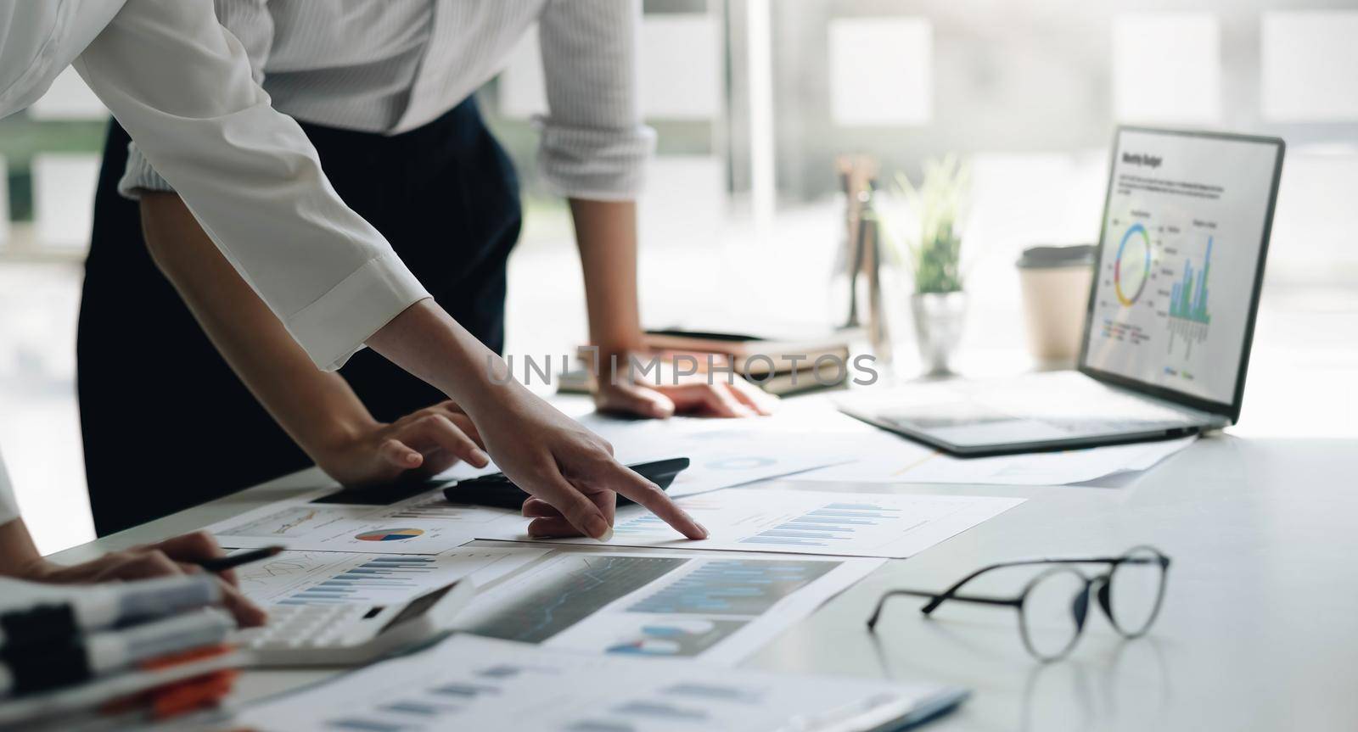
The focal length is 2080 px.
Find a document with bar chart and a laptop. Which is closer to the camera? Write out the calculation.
Document with bar chart: pixel (807, 522), depth ≈ 119.2 cm
Laptop: pixel (1133, 314), depth ≈ 158.6 cm
Compare the depths: 119.2 < 158.6
Answer: document with bar chart
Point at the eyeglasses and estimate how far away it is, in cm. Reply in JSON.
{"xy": [1069, 598], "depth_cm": 101.4}
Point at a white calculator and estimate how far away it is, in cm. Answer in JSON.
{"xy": [350, 628], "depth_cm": 98.4}
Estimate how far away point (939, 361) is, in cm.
178.5
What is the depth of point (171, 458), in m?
1.53
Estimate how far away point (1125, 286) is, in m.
1.60
